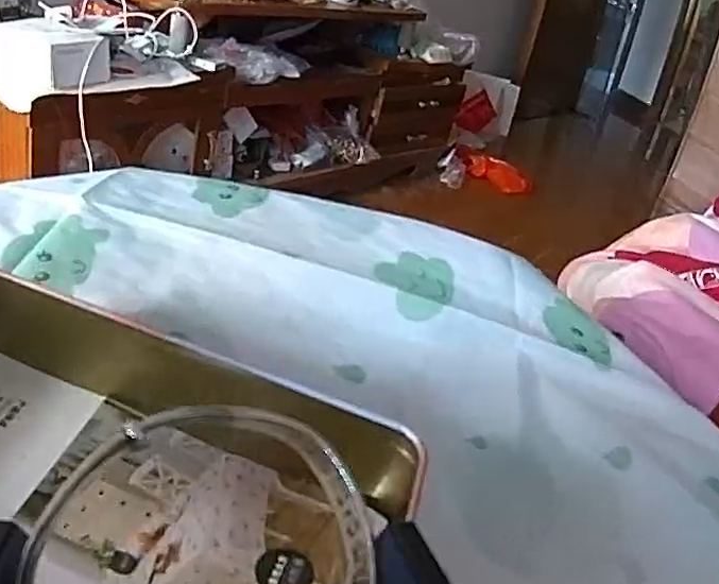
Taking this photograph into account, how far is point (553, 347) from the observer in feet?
1.056

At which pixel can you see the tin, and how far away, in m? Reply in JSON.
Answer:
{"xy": [404, 454], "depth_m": 0.194}

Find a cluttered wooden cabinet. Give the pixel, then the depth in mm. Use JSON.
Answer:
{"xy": [218, 109], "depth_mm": 1321}

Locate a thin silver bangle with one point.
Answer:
(329,470)

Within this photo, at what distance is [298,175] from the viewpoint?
1.615 m

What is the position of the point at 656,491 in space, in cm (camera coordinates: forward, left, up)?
(25.7, -13.6, -8.1)

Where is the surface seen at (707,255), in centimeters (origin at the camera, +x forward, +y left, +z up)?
(78.0, -47.1, 6.0)

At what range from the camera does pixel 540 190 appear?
2.422 meters

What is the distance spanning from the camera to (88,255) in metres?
0.287

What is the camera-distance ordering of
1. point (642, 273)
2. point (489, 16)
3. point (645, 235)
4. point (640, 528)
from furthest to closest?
point (489, 16)
point (645, 235)
point (642, 273)
point (640, 528)

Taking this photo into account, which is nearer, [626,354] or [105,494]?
[105,494]

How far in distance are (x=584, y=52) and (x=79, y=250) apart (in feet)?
12.361

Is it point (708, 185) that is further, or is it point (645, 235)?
point (708, 185)

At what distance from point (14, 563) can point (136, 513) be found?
10.9cm

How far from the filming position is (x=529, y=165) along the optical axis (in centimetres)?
264.8

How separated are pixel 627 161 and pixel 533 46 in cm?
90.7

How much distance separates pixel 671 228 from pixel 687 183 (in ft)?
6.913

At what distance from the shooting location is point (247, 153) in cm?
152.4

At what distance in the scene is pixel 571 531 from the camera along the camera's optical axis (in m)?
0.234

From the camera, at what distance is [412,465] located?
18.8cm
